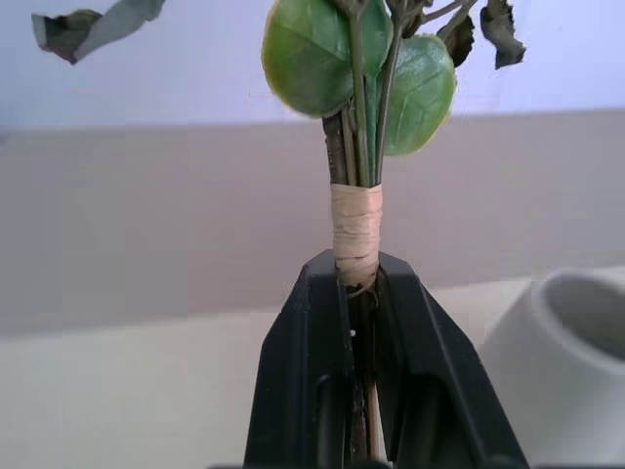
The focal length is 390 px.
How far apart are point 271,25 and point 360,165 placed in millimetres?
33

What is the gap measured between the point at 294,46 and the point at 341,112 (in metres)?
0.016

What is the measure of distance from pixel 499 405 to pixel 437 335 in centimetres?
1.4

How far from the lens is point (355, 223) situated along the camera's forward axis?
0.080 m

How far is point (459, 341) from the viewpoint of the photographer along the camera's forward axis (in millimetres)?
67

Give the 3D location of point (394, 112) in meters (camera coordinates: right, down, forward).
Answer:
(0.017, -0.026, 0.083)

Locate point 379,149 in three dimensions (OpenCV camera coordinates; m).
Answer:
(0.014, -0.018, 0.080)

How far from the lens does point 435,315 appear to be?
0.070 m

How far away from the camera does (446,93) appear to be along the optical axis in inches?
3.47

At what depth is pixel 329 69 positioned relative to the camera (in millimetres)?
77

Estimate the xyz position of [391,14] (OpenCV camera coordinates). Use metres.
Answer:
(0.016, -0.045, 0.079)

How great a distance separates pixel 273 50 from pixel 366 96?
21mm

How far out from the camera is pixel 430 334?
6.6 centimetres

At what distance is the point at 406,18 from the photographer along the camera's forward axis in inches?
3.16

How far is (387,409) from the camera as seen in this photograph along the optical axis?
0.071m

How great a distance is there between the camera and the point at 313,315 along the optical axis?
7.0 centimetres
